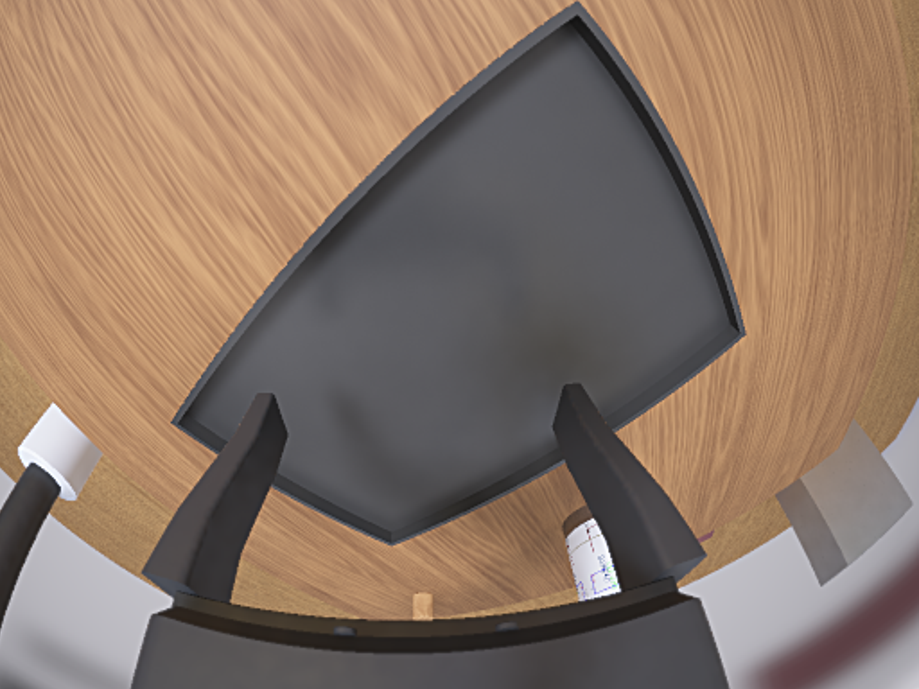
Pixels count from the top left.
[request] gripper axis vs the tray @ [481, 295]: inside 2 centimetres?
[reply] nope
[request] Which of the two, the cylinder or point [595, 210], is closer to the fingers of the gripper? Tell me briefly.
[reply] That's point [595, 210].
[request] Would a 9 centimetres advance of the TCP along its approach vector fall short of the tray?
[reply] nope
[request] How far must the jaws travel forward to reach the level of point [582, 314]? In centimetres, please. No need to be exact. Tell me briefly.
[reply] About 4 centimetres.
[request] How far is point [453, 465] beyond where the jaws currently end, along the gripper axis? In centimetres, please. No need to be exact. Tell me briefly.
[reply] I'd say 5 centimetres.
